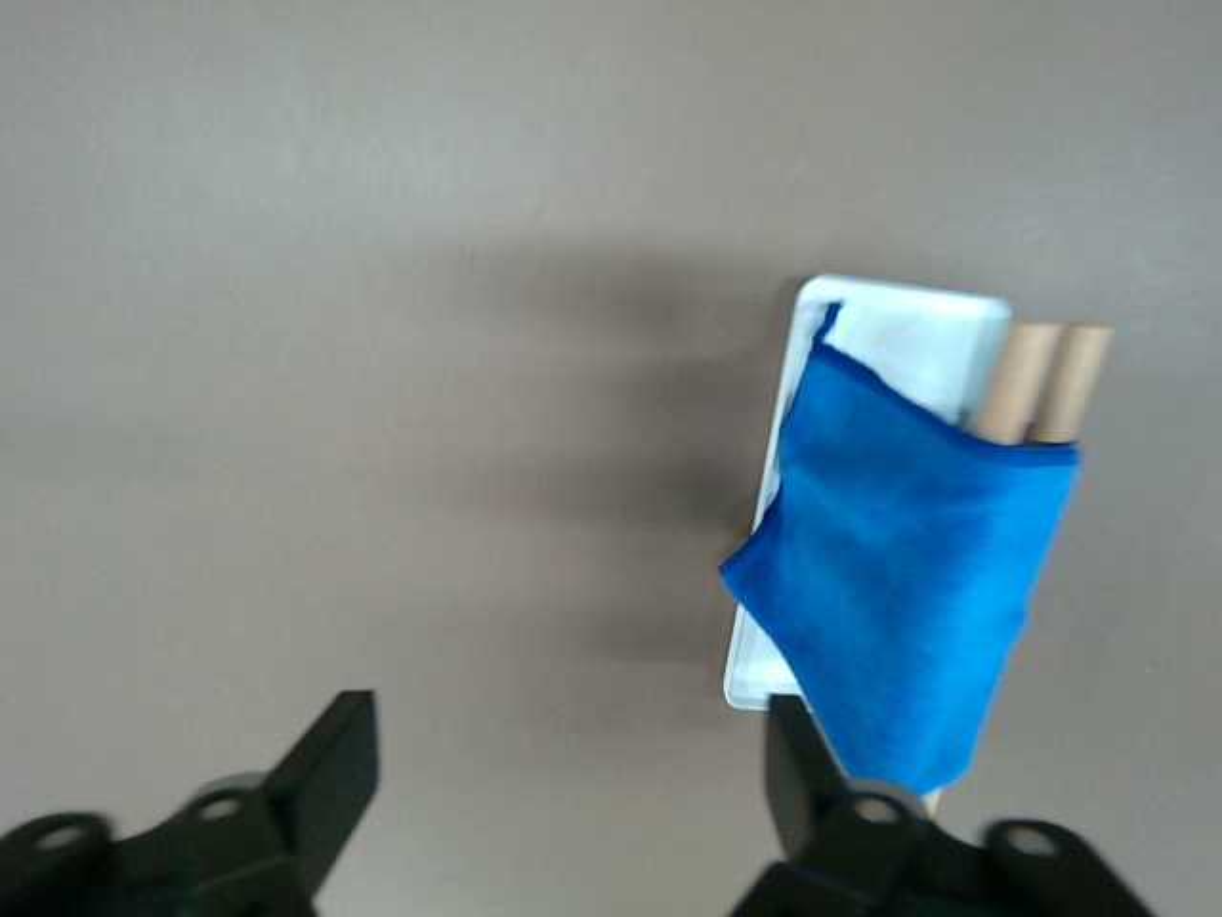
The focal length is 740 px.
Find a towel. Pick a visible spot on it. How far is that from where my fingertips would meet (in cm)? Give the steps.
Where the fingertips would meet: at (570, 746), depth ≈ 16.4 cm
Towel: at (888, 564), depth ≈ 28.9 cm
Ahead = object depth − fingertip depth = 28.9 − 16.4 = 12.5 cm
Right of the fingertips ≈ 11.7 cm
Down from the fingertips ≈ -2.4 cm
Distance = √(ahead² + right² + down²) = √(12.5² + 11.7² + (-2.4)²) = 17.3 cm
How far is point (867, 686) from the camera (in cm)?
30.1
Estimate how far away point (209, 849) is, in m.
0.10
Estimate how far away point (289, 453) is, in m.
0.37
